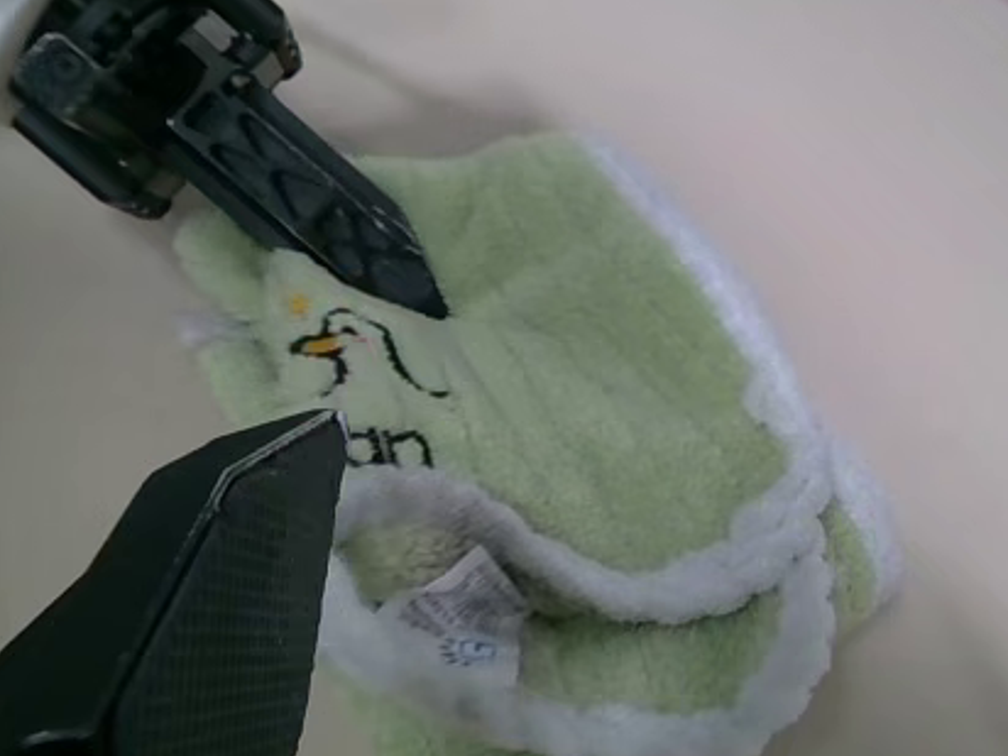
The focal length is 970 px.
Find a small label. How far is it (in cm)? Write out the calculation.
Pixel: (463, 620)
Edge pixels: (434, 662), (505, 578)
Apparent size = sqrt((505 - 434)^2 + (662 - 578)^2) = 110 px
True size ≈ 2.0 cm
Distance = focal length * true size / apparent size = 970 * 2.0 / 110 = 17.6 cm
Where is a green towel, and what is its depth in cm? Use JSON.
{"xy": [605, 429], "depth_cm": 21.3}
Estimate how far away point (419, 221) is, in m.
0.255
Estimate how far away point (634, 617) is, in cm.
18.1
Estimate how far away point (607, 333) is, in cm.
23.7
